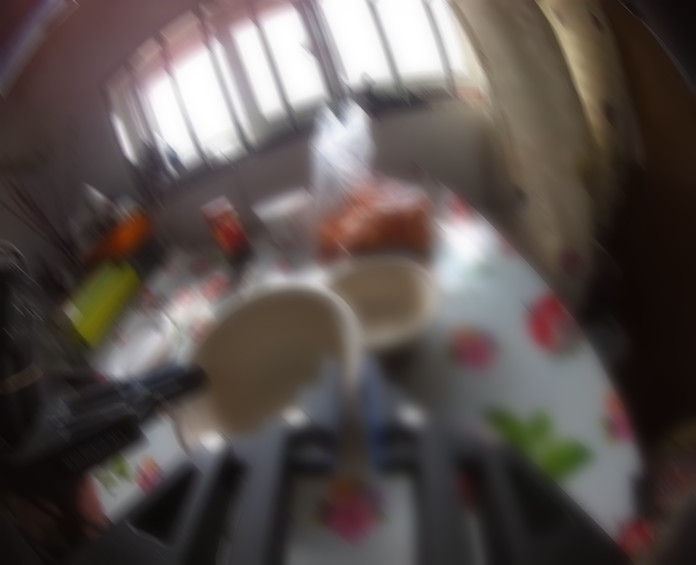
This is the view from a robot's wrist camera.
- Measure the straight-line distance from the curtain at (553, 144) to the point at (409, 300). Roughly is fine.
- 37 centimetres
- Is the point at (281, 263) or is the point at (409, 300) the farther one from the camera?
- The point at (281, 263)
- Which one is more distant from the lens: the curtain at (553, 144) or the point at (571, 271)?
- The point at (571, 271)
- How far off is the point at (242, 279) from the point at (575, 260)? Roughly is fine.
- 63 centimetres
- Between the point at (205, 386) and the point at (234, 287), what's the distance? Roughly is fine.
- 36 centimetres
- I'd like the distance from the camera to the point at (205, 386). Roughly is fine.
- 15 centimetres
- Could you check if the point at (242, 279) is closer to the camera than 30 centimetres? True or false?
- False
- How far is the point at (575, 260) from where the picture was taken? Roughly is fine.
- 35 centimetres
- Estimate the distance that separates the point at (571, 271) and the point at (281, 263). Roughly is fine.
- 55 centimetres
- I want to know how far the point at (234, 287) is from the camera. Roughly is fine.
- 48 centimetres
